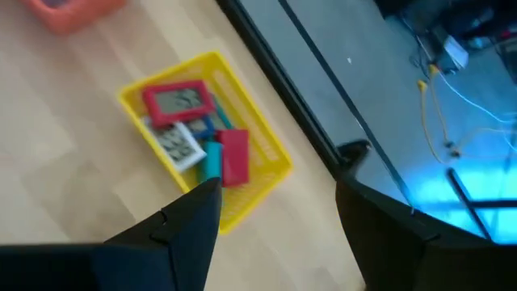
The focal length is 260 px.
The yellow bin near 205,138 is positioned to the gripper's left.
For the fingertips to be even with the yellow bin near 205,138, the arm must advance seventeen centimetres.
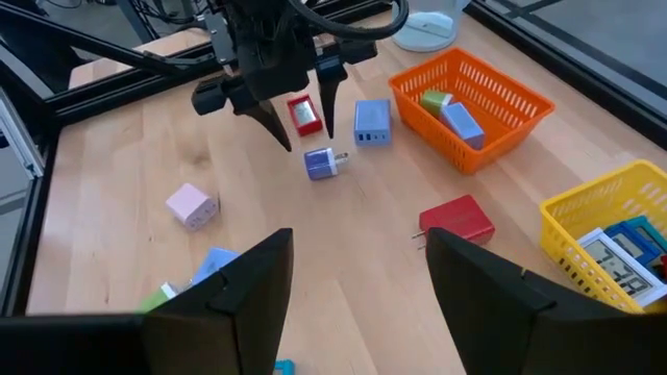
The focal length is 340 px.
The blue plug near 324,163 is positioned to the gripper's left.
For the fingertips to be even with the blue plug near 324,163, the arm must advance twenty-eight centimetres.
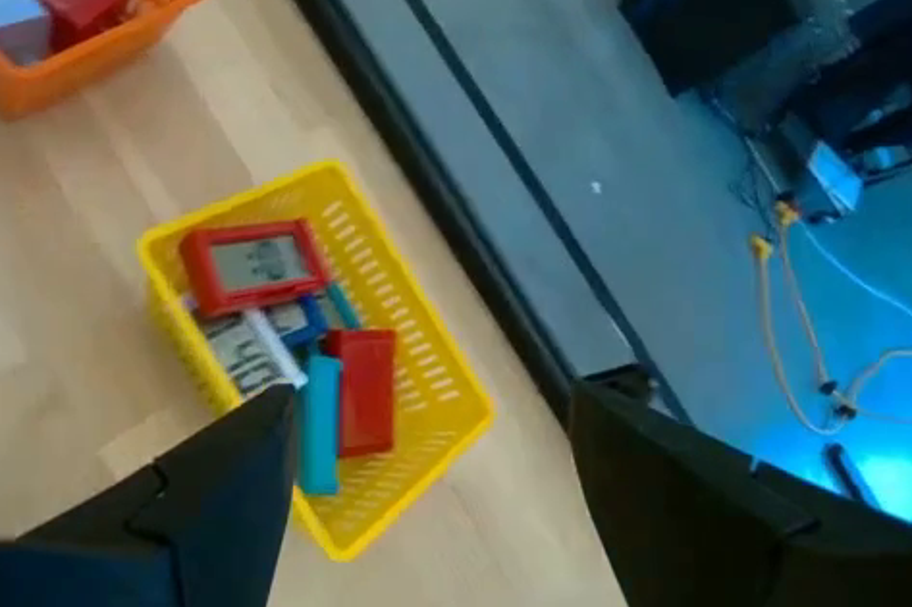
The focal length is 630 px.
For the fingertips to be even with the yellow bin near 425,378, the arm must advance twenty centimetres.
